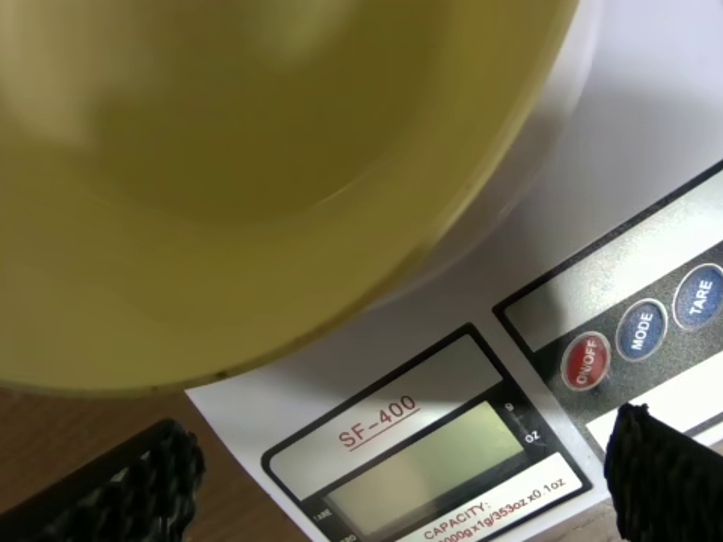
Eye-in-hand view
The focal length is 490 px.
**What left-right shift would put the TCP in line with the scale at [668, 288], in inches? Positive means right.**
2.4

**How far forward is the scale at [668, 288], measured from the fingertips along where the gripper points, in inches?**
1.0

